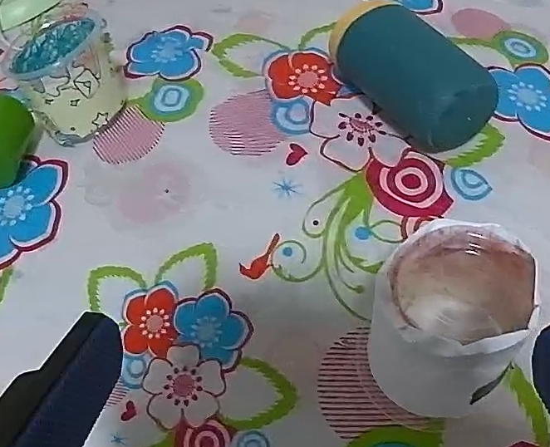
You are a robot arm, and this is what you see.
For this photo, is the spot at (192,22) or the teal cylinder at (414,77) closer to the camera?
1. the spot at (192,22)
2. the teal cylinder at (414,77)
2
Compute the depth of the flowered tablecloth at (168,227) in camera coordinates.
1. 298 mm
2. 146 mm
1
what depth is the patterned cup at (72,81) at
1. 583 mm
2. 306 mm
2
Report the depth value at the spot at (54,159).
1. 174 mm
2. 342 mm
2
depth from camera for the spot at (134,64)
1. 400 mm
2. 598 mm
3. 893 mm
1
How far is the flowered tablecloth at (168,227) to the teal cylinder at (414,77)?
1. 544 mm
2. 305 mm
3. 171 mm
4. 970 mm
3
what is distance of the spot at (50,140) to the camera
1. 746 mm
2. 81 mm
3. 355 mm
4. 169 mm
3
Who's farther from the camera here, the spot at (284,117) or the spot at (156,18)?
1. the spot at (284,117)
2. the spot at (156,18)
2
